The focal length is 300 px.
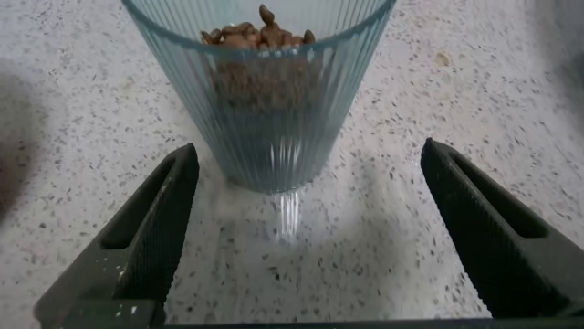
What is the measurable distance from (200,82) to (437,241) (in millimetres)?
140

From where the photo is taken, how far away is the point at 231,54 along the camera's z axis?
0.074 m

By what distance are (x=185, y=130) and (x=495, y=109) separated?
0.203 metres

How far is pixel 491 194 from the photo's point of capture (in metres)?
0.088

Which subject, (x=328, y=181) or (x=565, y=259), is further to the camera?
(x=328, y=181)

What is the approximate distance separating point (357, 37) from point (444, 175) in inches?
2.25

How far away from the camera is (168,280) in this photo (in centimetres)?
8.9

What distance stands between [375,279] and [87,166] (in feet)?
0.576

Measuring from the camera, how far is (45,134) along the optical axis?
18.7cm

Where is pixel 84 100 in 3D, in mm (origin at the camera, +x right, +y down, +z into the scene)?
(-138, -43, 200)

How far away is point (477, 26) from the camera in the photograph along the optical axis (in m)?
0.231

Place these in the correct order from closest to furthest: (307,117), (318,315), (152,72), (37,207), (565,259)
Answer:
(565,259)
(307,117)
(318,315)
(37,207)
(152,72)

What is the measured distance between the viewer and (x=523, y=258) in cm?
6.9

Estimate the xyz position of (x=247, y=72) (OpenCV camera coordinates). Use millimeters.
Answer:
(-10, -24, 79)

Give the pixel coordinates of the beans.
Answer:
(260, 37)

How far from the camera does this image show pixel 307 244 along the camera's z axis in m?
0.154

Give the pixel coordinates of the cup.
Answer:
(265, 101)

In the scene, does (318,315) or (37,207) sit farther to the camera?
(37,207)

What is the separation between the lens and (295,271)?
148 mm
